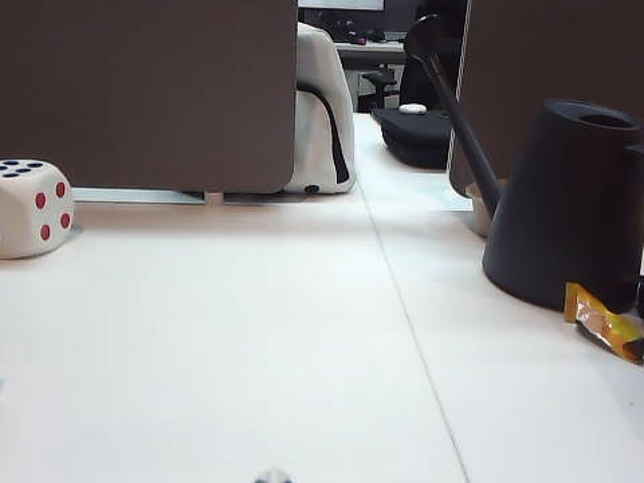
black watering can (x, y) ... <577, 203>
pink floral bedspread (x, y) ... Not in view
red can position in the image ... No red can in view
